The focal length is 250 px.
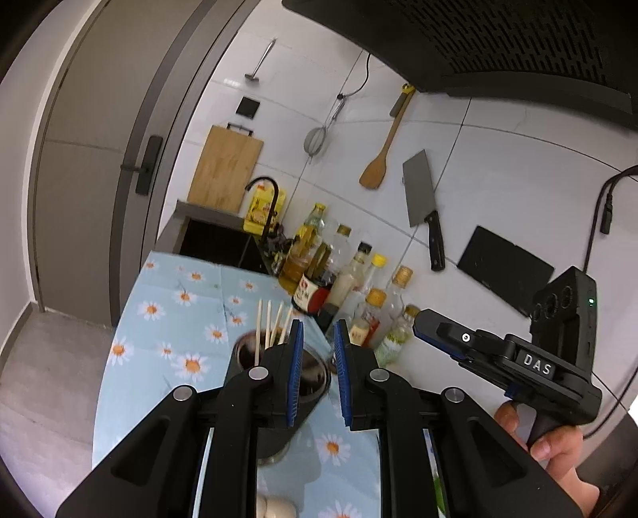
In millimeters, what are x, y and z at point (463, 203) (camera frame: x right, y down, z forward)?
(282, -125, 415)

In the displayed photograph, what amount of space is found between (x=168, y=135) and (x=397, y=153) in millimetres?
953

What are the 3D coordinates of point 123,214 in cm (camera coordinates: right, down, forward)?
(-95.7, -25.2, 89.1)

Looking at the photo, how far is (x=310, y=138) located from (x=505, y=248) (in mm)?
902

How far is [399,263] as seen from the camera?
1.766 feet

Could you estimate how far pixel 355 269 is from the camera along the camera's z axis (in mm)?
584

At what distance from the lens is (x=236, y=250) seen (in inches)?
43.60

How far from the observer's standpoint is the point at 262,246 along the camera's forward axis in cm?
102.0

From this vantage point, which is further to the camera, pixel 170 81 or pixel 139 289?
pixel 170 81

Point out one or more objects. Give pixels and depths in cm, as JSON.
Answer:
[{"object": "daisy tablecloth", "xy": [179, 302], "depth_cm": 47.3}, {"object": "dark metal holder", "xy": [278, 370], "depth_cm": 8.4}]

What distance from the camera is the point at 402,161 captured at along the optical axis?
1.906ft

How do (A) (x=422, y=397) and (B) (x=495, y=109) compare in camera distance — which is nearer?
(A) (x=422, y=397)

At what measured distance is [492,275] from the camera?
341 mm

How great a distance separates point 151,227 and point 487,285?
4.235 feet

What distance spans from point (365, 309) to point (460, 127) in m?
0.46

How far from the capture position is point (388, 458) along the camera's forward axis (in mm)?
47

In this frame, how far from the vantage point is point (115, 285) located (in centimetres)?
101.7

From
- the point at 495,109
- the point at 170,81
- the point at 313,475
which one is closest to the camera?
the point at 313,475
